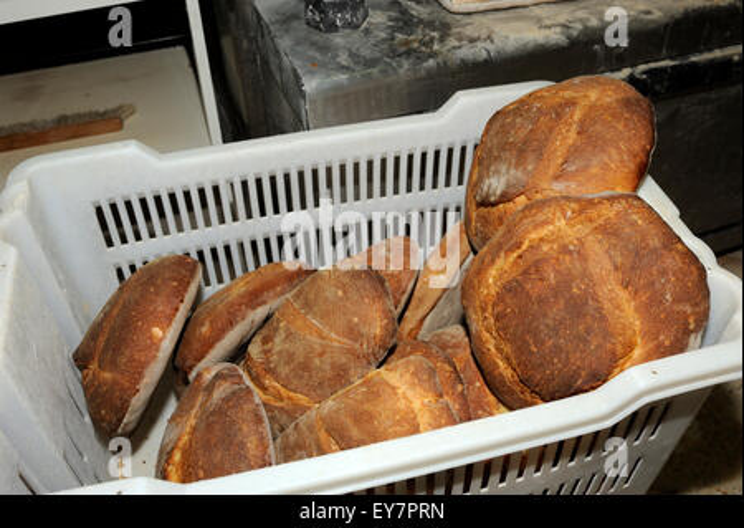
The loaf of bread near (581,297) width? Use a full sentence.
For the loaf of bread near (581,297), the width is 0.25 m.

